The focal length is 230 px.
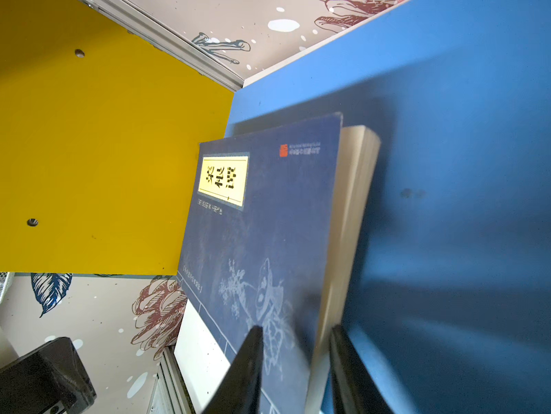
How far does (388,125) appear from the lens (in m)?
0.11

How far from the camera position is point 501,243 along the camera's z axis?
6.8 cm

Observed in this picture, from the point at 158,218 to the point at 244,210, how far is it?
13.8 cm

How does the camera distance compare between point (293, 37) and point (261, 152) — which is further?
point (293, 37)

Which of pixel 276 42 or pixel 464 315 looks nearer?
pixel 464 315

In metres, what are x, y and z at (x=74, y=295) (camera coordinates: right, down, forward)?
(-0.448, 0.185, 0.568)

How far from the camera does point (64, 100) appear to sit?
196 mm

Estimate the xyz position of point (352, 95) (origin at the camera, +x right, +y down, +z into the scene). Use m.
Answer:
(0.044, -0.060, 0.129)

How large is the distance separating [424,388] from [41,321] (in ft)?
2.42

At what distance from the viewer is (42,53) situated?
0.19 meters

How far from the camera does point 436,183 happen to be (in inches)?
3.41

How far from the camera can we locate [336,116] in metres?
0.09

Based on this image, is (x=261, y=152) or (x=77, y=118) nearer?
(x=261, y=152)

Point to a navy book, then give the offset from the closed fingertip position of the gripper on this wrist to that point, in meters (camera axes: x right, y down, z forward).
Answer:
(270, 215), offset (-0.010, -0.045, 0.025)

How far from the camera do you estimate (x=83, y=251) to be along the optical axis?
214 mm

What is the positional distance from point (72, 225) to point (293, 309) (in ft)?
0.68

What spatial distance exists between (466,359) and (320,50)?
0.579 feet

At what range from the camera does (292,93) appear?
178 millimetres
